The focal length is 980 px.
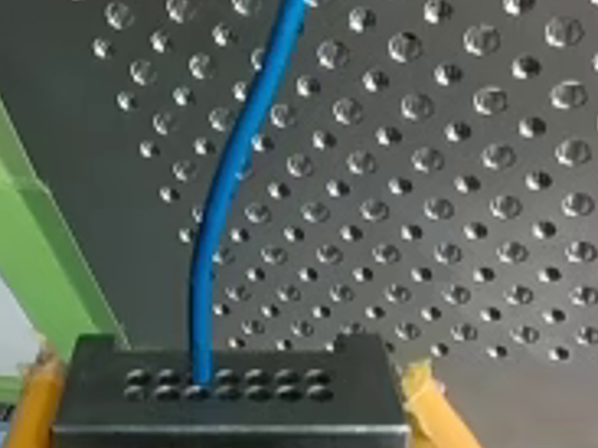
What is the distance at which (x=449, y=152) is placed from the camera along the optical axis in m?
0.296

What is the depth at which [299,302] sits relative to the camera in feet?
1.189

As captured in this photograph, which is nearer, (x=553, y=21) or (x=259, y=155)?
(x=553, y=21)

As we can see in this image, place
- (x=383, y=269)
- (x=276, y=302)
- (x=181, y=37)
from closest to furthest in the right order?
(x=181, y=37)
(x=383, y=269)
(x=276, y=302)

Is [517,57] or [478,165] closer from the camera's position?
[517,57]

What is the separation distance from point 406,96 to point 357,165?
3.4cm

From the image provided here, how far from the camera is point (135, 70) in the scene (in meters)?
0.301

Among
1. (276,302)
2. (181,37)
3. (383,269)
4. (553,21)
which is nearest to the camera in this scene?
(553,21)

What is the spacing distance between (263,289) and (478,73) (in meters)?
0.125

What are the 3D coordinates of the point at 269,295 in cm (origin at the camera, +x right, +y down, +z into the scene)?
(-1.1, 2.7, 36.4)

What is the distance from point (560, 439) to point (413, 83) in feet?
0.580

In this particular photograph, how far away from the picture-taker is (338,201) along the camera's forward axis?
1.052 ft

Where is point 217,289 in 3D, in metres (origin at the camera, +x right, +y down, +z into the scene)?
(-0.031, 0.025, 0.369)

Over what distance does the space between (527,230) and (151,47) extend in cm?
12.8

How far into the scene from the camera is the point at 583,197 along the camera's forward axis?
301 mm

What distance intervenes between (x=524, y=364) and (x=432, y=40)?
14.0 centimetres

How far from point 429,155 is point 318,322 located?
93 millimetres

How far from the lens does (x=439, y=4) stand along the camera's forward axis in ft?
0.874

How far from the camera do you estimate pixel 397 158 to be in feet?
0.991

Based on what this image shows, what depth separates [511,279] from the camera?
1.079 ft

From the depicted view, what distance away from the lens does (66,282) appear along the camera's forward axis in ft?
1.267

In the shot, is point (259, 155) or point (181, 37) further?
point (259, 155)

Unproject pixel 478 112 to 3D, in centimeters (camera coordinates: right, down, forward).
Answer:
(5.0, -3.1, 28.3)
